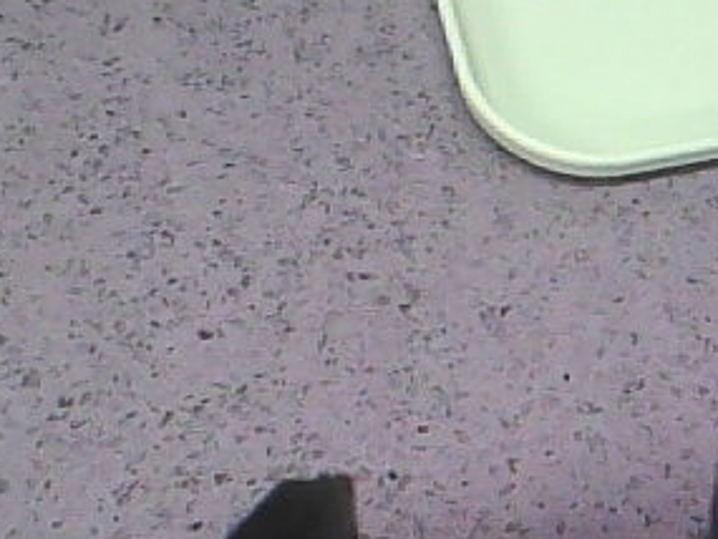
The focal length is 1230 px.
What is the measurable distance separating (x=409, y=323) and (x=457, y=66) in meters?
0.06

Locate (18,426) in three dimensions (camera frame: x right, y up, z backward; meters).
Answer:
(-0.071, -0.033, -0.275)

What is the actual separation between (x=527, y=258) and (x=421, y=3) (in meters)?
0.08

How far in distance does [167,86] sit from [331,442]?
0.340 feet

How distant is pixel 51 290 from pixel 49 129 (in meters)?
0.04

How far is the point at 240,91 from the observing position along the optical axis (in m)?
0.32

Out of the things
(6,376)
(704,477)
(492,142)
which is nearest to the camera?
(704,477)

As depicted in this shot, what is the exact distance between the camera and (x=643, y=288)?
0.927 feet

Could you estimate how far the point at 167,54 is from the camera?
12.66 inches

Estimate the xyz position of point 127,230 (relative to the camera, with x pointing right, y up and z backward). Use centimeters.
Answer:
(-5.3, 0.9, -29.7)

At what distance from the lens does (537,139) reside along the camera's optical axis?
0.29 metres

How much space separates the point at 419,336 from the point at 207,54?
9.6 centimetres

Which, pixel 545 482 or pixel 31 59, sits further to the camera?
pixel 31 59

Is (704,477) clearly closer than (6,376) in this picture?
Yes

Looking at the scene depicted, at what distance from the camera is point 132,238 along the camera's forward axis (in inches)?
11.65

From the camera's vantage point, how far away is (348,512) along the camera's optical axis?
115 mm

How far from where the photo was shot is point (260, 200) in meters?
0.30

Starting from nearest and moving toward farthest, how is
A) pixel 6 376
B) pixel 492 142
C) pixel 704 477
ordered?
pixel 704 477 < pixel 6 376 < pixel 492 142

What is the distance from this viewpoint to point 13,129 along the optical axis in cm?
31.2

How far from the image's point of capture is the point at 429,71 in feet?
1.03

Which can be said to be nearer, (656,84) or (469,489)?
(469,489)

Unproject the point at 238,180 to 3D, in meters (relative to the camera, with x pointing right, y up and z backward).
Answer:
(-0.028, 0.021, -0.302)

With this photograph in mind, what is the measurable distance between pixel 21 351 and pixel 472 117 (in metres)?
0.12
